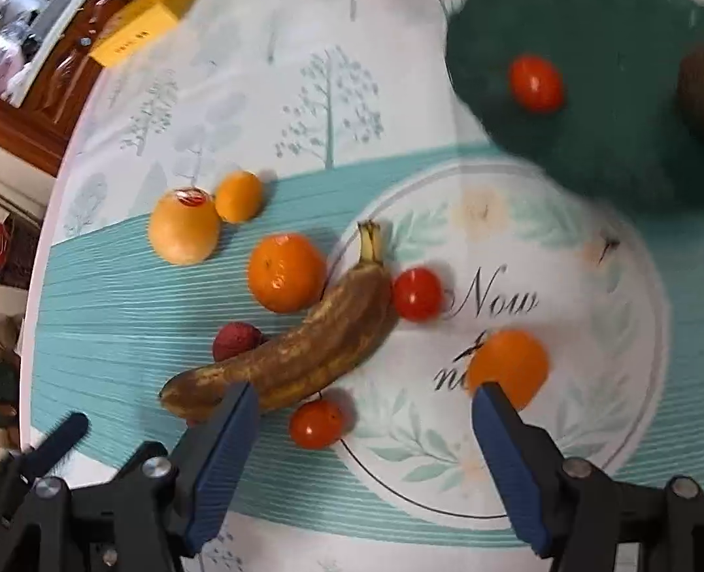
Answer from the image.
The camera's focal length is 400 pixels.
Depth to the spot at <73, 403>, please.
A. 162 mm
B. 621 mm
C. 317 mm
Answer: C
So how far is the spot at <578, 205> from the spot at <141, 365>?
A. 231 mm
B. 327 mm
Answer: B
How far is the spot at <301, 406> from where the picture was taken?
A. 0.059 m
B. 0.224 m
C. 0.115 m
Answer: B
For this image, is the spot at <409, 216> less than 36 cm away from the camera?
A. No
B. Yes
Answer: B
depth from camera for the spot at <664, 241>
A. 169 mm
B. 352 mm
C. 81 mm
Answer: A
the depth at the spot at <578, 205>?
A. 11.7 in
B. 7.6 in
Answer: B
